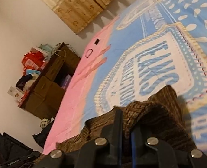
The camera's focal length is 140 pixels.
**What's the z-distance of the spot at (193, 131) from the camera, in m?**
0.16 meters or so.

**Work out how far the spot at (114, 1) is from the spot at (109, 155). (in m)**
roughly 2.06 meters

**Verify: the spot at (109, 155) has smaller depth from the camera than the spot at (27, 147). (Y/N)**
Y

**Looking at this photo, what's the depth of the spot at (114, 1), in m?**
The depth is 1.75 meters.

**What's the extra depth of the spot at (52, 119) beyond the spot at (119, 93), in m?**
My estimate is 1.49 meters.

